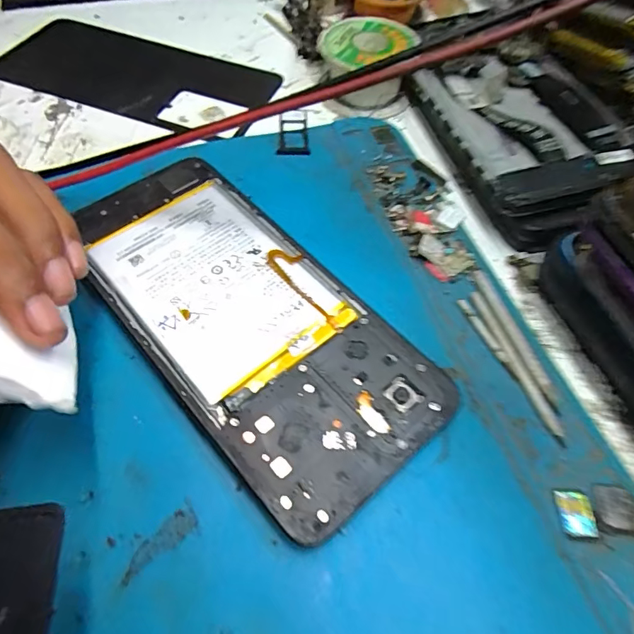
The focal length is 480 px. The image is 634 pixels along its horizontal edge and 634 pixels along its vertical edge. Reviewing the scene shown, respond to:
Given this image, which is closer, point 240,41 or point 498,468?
point 498,468

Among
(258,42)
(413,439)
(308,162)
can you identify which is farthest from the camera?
(258,42)

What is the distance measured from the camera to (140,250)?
19.0cm

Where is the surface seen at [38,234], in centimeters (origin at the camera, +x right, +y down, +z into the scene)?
(-7.7, -2.3, 13.1)

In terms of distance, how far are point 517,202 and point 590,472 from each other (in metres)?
0.10

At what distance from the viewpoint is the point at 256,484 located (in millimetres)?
146

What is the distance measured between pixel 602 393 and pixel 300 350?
11.1 centimetres

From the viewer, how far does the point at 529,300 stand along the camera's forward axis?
20.0 centimetres

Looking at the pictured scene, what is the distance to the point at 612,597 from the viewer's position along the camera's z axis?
0.14 metres

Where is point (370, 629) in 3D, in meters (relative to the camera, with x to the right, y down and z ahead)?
(0.014, 0.085, 0.135)

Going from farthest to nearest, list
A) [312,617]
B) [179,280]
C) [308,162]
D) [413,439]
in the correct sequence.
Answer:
[308,162], [179,280], [413,439], [312,617]

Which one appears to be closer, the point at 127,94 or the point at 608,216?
the point at 608,216

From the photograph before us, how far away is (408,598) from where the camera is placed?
0.14m

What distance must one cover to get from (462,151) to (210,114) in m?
0.14

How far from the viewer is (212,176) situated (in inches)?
8.54

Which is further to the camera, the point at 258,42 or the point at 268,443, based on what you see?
the point at 258,42

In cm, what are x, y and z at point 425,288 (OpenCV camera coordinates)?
(4.4, -1.2, 19.9)

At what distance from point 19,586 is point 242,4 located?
36.0cm

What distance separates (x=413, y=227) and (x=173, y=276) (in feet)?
0.34

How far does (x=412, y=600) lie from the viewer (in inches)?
5.46

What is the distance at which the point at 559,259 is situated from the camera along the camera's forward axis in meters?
0.19

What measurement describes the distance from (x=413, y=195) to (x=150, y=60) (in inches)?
7.45

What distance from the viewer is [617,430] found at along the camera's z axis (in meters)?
0.17
